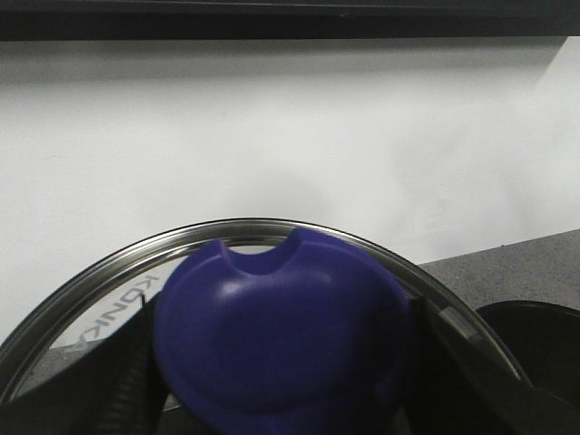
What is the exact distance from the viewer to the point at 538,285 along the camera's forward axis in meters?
0.557

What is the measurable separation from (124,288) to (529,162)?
1.718ft

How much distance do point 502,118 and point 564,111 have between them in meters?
0.093

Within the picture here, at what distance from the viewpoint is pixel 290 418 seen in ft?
0.306

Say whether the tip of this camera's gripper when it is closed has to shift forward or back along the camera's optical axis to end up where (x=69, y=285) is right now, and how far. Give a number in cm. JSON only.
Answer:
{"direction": "forward", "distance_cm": 4.7}

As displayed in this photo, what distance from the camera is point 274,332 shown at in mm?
105

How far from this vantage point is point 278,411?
9.4 cm

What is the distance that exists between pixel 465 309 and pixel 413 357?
8.9 centimetres

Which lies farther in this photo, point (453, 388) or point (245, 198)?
point (245, 198)

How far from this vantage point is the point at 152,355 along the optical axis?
9.0 centimetres

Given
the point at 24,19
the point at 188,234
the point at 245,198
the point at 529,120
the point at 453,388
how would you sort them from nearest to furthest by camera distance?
the point at 453,388
the point at 188,234
the point at 24,19
the point at 245,198
the point at 529,120

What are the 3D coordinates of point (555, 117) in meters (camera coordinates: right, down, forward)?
(0.308, -0.095, 0.525)

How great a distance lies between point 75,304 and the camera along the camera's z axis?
6.25 inches

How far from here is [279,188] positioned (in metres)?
0.430

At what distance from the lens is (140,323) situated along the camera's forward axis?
9.2 centimetres

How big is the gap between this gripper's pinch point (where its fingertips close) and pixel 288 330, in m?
0.011

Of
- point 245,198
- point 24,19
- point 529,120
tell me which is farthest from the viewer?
point 529,120

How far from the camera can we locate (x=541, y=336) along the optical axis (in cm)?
34.4

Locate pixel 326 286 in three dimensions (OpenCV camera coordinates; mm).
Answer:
(9, 22, 113)

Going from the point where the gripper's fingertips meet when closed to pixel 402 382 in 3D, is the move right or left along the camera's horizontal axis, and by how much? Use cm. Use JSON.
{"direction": "right", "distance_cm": 2.5}

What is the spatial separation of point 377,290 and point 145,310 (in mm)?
54

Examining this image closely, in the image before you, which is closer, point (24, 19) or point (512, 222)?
point (24, 19)

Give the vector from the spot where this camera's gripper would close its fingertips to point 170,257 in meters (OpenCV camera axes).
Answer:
(-0.047, -0.010, 0.061)

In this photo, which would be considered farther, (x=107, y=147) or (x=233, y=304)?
(x=107, y=147)

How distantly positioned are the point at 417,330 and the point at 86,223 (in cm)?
33.8

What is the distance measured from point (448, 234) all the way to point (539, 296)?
0.126 metres

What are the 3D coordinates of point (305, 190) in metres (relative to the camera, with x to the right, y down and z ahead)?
(0.015, -0.009, 0.443)
